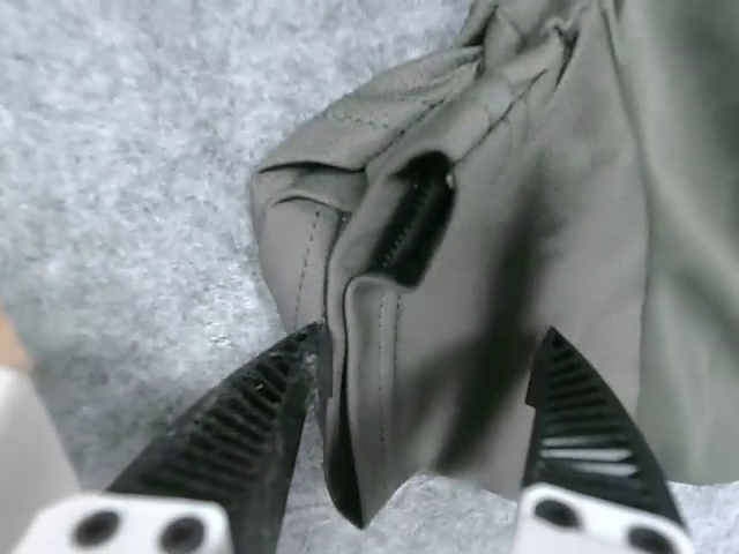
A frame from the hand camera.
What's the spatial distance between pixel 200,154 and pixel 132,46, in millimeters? 23 millimetres.
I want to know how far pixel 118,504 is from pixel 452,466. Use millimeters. 100 millimetres.
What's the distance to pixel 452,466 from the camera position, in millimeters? 150 millimetres.
